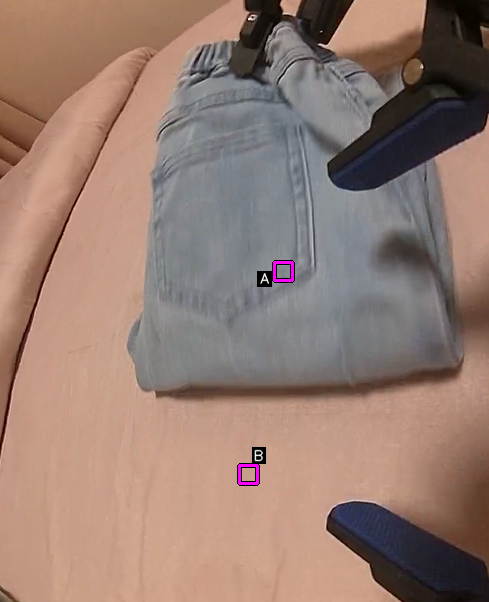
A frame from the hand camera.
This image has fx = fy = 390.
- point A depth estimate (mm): 183
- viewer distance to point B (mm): 191
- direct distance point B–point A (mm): 108
